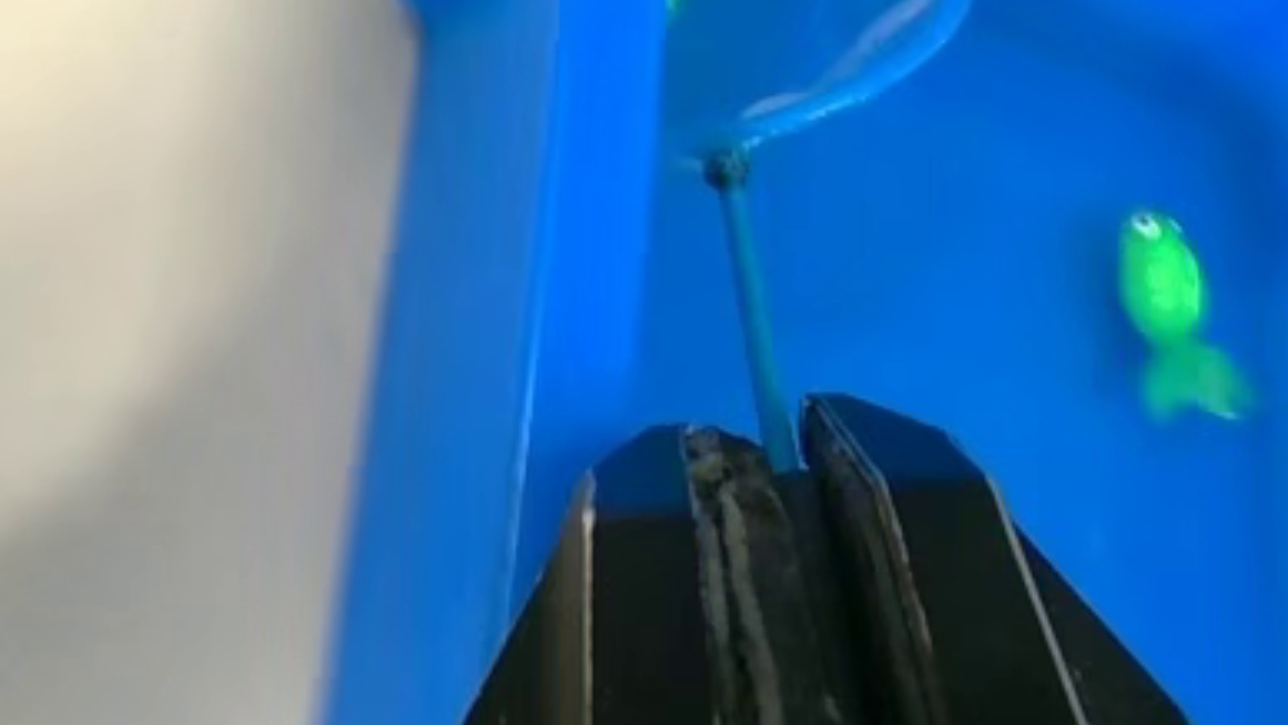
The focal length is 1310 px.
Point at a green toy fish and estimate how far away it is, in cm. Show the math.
Position in the image: (1156, 264)
Endpoints: (1126, 220), (1203, 408)
Apparent size = sqrt((1203 - 1126)^2 + (408 - 220)^2) = 203 px
True size: about 3.9 cm
Depth = focal length * true size / apparent size = 1310 * 3.9 / 203 = 25.2 cm
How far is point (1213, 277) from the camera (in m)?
0.26
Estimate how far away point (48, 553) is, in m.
0.16
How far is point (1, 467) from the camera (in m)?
0.16
